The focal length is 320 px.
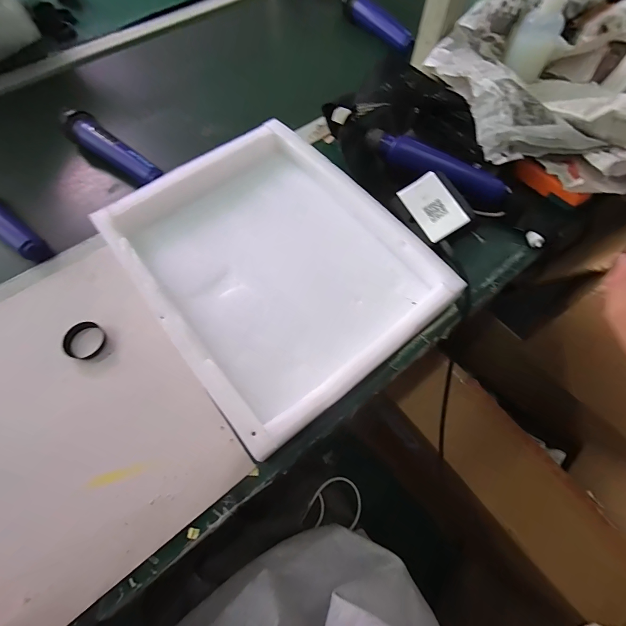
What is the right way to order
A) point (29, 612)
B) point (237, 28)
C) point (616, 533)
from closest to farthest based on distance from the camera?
point (29, 612)
point (616, 533)
point (237, 28)

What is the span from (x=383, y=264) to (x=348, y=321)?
0.081 metres

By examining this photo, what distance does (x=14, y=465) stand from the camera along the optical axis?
0.335m

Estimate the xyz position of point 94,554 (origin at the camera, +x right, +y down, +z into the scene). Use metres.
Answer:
(-0.201, 0.223, 0.294)

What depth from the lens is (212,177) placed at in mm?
427

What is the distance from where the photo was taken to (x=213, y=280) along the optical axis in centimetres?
38.3

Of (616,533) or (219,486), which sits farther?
(616,533)

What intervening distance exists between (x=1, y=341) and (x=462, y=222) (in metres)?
0.570

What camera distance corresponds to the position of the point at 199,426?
329mm

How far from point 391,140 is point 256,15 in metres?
0.625

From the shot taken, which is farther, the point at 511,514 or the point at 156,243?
the point at 511,514

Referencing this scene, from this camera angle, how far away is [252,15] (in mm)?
757

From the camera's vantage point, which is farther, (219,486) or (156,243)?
(156,243)

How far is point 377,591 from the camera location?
329 millimetres

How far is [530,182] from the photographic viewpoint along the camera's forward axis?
43.3 centimetres

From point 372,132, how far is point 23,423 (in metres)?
0.542

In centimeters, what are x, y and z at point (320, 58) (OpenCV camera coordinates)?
(2.0, -73.0, 92.6)

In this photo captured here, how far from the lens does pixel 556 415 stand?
26.89 inches

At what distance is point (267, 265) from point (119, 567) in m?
0.330

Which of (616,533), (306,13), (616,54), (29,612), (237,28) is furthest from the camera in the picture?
(306,13)

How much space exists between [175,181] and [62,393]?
285 millimetres

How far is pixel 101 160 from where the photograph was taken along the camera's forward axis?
0.490 meters

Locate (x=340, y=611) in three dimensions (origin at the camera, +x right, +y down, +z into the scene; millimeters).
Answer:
(25, 273, 292)
